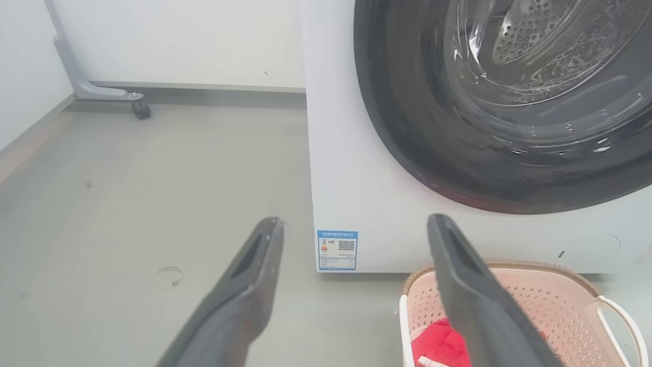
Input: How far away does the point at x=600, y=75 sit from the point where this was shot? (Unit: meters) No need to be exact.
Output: 0.41 m
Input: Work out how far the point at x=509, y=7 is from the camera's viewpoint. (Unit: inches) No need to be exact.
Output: 15 in
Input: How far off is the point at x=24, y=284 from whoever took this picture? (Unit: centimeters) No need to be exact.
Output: 71 cm
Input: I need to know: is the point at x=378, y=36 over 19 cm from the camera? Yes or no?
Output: yes
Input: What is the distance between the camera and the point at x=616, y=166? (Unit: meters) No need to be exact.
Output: 0.42 m
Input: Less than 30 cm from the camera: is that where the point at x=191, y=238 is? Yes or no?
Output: no
